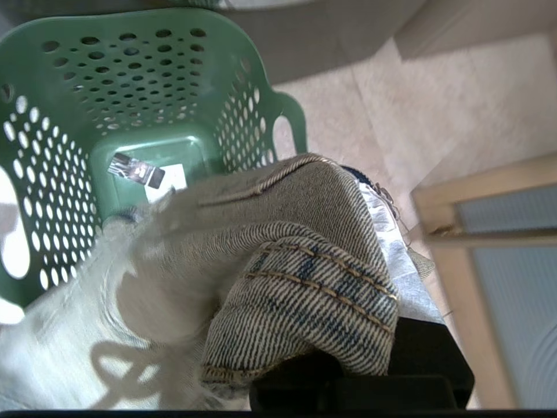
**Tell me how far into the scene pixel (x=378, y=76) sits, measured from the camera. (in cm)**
84.5 centimeters

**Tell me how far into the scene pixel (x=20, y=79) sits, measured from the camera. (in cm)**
40.2 centimeters

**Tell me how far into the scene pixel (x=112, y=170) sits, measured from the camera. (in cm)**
66.1 centimeters

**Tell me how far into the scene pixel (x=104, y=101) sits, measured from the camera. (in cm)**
53.0 centimeters

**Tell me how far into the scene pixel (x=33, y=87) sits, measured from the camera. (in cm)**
42.4 centimeters

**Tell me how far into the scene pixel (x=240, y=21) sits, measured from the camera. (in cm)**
45.6 centimeters

